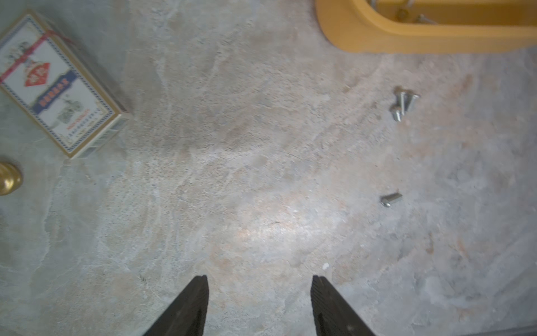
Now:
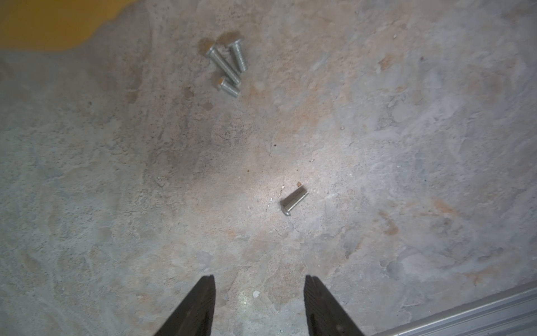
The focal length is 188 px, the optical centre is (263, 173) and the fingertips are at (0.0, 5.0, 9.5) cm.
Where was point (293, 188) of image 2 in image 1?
[393, 191]
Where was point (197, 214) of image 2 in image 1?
[329, 179]
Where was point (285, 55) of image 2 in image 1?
[426, 115]
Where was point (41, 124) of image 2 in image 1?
[285, 72]
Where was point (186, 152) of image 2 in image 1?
[351, 136]
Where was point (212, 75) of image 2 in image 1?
[390, 104]
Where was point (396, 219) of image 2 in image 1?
[435, 242]
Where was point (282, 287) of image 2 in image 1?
[346, 268]
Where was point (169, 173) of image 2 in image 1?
[333, 143]
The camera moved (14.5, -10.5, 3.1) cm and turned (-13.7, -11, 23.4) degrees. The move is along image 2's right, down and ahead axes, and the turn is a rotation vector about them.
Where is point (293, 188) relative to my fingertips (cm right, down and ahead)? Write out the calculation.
Match in image 1: (393, 191)
Lens distortion: small
Corrected for the turn = (393, 191) rotated by (13.7, 11, -23.4) degrees = (448, 72)
Shift in x = 448 - 293 = 155 px
Pixels from centre = 448 - 263 = 185 px
Depth = (focal length · move right - pixels from centre · move ahead) / shift = (188 · 14.5 - 185 · 3.1) / 155 = (2726 - 573.5) / 155 = 2152.5 / 155 = 13.9 cm
Right of the camera = (x - centre x) · depth / focal length = (293 - 263) · 13.9 / 188 = 2.2 cm
Down from the camera = (y - centre y) · depth / focal length = (188 - 173) · 13.9 / 188 = 1.1 cm
From the fingertips = (right, down, depth) - fingertips = (2.2, 1.1, 13.9) - (0.0, 5.0, 9.5) = (2.2, -3.9, 4.4) cm
Would the fingertips close on that exact spot? no
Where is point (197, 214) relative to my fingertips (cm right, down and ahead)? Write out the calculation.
Match in image 1: (329, 179)
Lens distortion: small
Corrected for the turn = (329, 179) rotated by (13.7, 11, -23.4) degrees = (363, 94)
Shift in x = 363 - 197 = 166 px
Pixels from centre = 363 - 263 = 100 px
Depth = (focal length · move right - pixels from centre · move ahead) / shift = (188 · 14.5 - 100 · 3.1) / 166 = (2726 - 310) / 166 = 2416 / 166 = 14.6 cm
Right of the camera ≈ -5.1 cm
Down from the camera ≈ 3.0 cm
From the fingertips = (right, down, depth) - fingertips = (-5.1, 3.0, 14.6) - (0.0, 5.0, 9.5) = (-5.1, -2.0, 5.1) cm
Would the fingertips close on that exact spot? no
